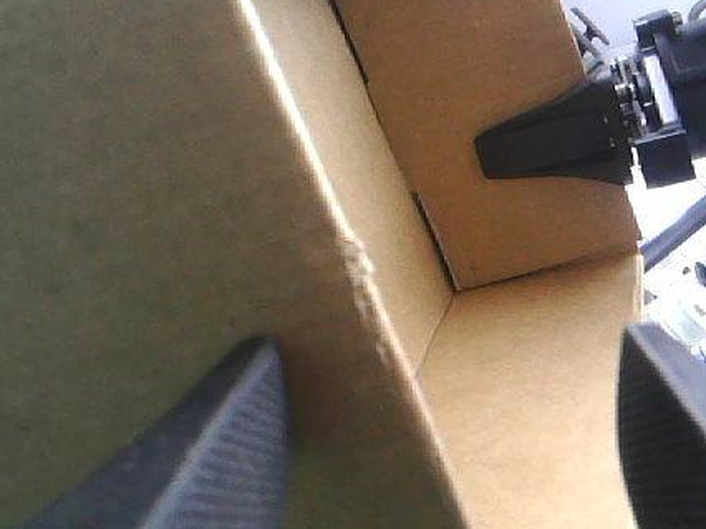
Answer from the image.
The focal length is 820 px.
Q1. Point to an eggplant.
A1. Not in this picture.

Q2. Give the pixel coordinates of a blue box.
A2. No blue box visible.

Q3. Locate the box with one point.
A3. (451,35)

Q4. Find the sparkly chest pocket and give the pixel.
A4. Sparkly chest pocket not visible.

